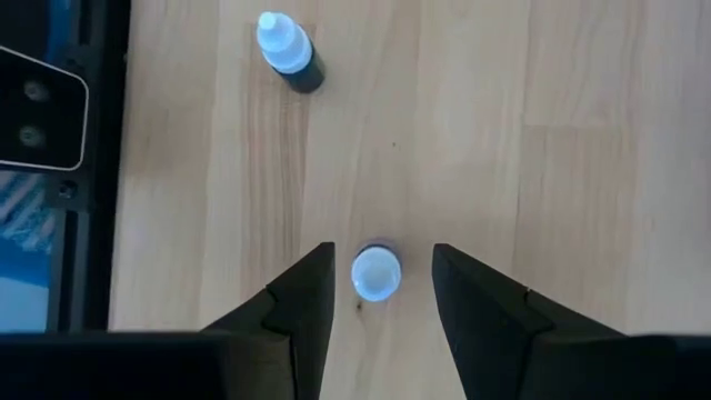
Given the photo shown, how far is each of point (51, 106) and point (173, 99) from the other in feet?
0.15

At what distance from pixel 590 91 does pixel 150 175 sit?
0.668 feet

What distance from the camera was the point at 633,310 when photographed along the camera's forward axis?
0.15 metres

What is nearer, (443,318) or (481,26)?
(443,318)

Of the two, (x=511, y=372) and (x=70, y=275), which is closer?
(x=511, y=372)

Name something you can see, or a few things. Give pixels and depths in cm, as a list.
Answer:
- white cap [376,272]: 12.2 cm

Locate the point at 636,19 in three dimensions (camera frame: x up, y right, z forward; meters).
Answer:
(0.075, 0.118, 0.150)

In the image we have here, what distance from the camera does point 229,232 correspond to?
0.557ft

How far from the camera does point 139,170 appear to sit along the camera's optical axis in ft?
0.58

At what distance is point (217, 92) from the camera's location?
0.17 meters

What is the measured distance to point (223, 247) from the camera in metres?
0.17

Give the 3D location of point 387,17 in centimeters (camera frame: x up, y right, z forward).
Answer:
(8.1, 1.5, 16.2)

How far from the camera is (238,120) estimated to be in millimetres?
170

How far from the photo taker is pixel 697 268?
0.15 meters

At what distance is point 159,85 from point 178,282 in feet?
0.32

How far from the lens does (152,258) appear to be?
17.5cm

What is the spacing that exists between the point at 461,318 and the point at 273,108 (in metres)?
0.12

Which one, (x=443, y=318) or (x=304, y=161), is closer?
(x=443, y=318)
